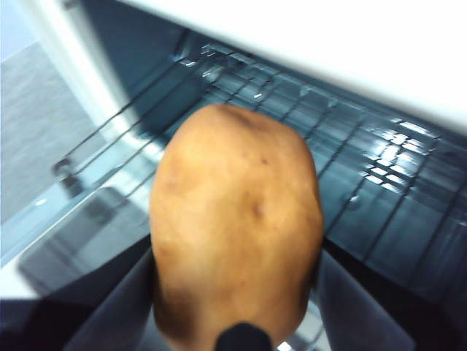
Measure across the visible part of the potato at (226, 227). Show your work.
Actual span ~ 5.3 cm
Opposite edges: (150, 227), (322, 227)
Span in the image = 322 - 150 = 172 px
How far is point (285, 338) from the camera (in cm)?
10.2
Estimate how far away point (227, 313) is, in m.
0.090
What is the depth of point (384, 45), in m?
0.080
